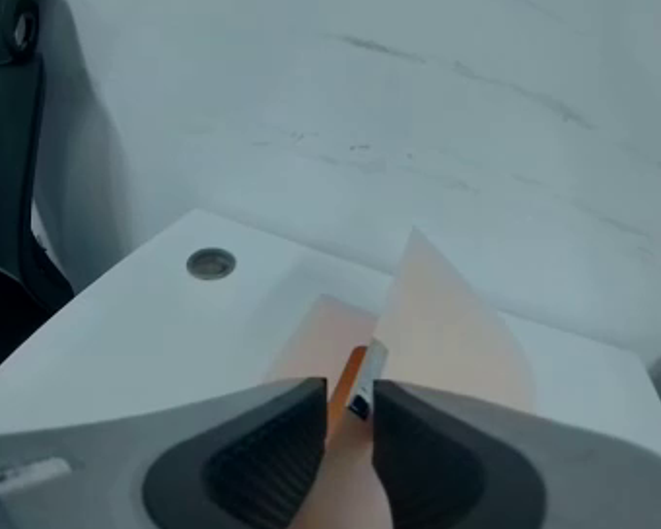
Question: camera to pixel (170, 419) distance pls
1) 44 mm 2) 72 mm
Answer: 2)

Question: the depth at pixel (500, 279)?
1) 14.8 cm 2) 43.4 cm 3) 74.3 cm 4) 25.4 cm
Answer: 2)

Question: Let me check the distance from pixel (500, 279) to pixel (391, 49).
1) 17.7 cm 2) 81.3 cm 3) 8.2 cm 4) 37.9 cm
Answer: 4)

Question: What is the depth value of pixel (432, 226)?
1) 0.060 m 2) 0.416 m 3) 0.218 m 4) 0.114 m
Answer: 2)

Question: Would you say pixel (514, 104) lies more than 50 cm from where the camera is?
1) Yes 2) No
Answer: 2)

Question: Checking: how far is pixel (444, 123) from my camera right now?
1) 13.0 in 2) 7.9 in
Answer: 1)

